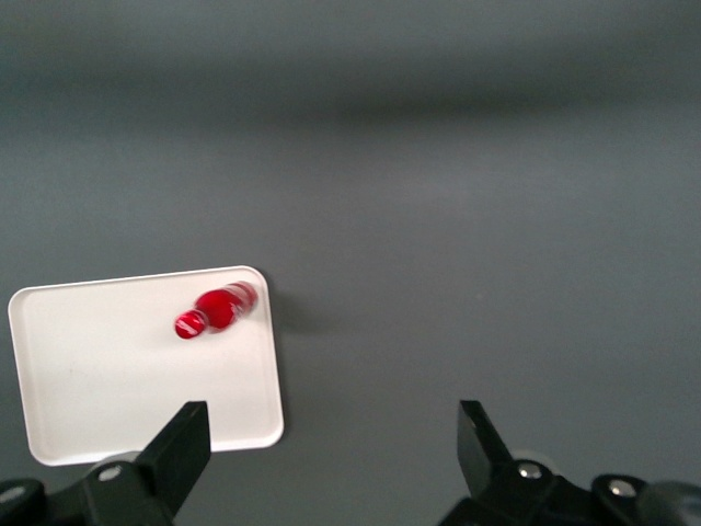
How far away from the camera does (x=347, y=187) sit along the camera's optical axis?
0.60 metres

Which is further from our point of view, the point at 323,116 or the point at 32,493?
the point at 323,116

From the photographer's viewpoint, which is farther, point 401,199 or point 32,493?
point 401,199

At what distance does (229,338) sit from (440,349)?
1.013 feet

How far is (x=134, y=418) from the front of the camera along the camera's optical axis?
0.62m

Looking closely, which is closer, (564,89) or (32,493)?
(32,493)

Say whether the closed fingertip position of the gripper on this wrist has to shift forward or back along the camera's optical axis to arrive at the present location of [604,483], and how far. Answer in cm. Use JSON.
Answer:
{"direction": "back", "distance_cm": 6.5}

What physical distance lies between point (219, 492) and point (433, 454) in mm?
326

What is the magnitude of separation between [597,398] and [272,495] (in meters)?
0.51

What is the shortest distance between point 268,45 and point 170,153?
0.679 ft

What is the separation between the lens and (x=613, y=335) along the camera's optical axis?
0.61 m

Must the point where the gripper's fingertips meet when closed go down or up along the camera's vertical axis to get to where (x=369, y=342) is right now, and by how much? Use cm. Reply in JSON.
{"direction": "down", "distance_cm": 6.1}

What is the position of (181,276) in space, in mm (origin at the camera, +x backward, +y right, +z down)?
(-611, -253, 19)

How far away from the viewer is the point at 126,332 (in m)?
0.62

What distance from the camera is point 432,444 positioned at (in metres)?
0.62

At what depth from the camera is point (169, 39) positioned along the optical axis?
588mm

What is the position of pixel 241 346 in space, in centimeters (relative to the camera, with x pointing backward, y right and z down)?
(-61.7, -16.7, 12.2)

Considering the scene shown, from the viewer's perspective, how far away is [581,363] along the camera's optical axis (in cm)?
61.5

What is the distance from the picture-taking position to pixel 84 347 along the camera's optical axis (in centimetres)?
62.0

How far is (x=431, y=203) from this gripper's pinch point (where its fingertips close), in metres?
0.48

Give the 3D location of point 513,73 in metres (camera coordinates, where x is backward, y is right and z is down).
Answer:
(-0.589, 0.221, -0.266)

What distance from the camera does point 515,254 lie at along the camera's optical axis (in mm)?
605

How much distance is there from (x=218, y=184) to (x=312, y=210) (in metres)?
0.14

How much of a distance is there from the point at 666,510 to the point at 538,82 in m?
0.62

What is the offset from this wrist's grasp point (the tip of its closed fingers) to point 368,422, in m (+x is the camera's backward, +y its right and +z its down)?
(-0.468, 0.029, 0.182)
